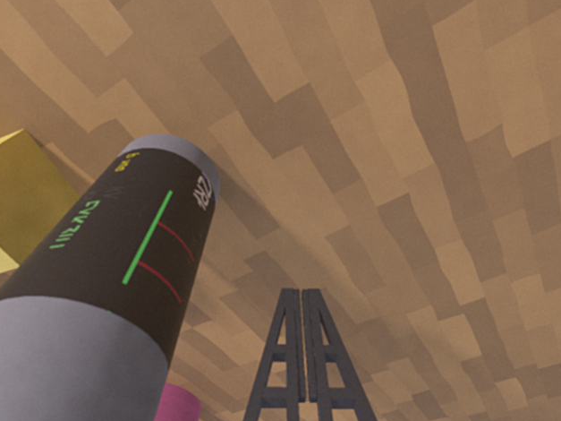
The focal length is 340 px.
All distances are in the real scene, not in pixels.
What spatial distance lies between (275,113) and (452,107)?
0.08m

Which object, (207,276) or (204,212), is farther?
(207,276)

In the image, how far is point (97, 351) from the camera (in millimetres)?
73

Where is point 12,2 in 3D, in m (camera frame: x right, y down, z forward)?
(-0.099, -0.077, 0.125)

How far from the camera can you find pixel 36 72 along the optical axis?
13.9 cm

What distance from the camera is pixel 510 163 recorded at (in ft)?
0.53

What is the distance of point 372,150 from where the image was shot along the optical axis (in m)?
0.16

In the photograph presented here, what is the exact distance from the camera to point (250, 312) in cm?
22.5

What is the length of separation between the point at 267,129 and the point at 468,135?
0.297 feet

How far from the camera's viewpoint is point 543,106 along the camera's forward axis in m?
0.15

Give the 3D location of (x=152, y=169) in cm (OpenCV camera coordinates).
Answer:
(-4.8, -1.5, 12.8)

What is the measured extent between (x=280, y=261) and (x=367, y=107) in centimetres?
9.8

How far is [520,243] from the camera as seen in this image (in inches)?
7.49

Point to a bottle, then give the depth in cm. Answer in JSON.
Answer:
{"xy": [106, 293], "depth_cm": 8.2}

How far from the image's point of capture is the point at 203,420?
12.35 inches

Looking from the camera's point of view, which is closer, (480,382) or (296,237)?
(296,237)

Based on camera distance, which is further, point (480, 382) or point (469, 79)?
point (480, 382)
